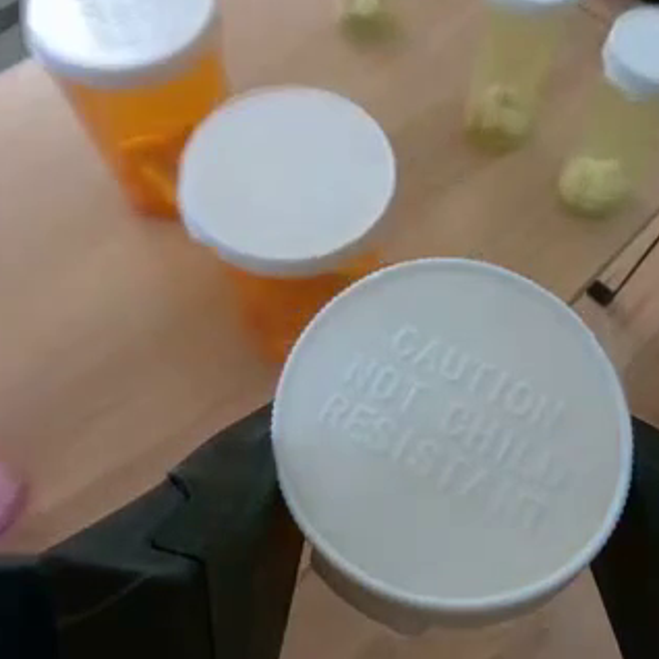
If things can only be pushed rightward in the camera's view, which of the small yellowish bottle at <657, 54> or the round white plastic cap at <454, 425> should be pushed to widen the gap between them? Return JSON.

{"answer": "the small yellowish bottle"}

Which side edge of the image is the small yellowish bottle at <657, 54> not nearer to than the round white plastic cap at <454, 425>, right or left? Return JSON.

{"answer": "left"}

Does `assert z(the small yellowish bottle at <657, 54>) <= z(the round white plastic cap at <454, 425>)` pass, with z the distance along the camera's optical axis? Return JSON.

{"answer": "no"}

